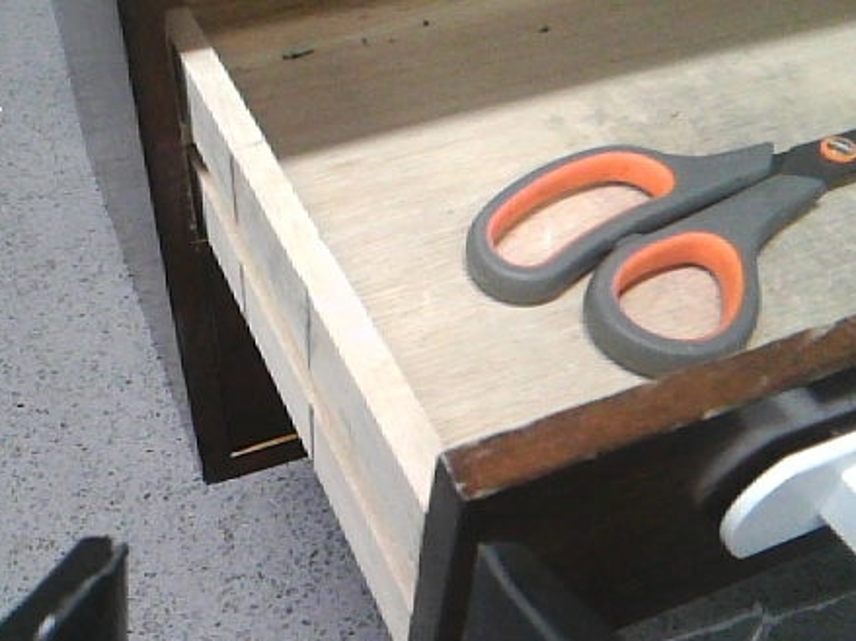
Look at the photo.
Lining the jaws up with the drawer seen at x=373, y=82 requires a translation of 3 cm to the right and 4 cm up.
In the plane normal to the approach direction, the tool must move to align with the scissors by 12 cm to the right and 1 cm up.
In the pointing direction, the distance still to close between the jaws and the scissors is 17 cm.
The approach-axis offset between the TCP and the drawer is 24 cm.
